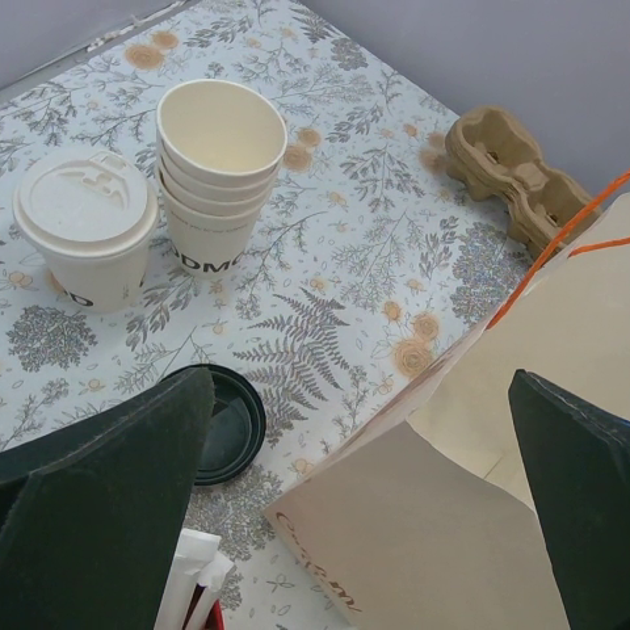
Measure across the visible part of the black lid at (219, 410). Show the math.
Actual size: about 8.9 cm
Edge pixels: (208, 365), (236, 474)
Size in the image = sqrt((236 - 208)^2 + (474 - 365)^2) = 113 px
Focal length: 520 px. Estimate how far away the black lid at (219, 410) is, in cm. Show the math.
Depth = focal length * actual size / size in the image = 520 * 8.9 / 113 = 41.0 cm
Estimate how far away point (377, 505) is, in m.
0.236
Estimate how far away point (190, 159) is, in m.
0.332
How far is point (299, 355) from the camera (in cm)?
47.2
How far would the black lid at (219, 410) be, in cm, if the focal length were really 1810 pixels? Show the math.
Depth = focal length * actual size / size in the image = 1810 * 8.9 / 113 = 142.6 cm
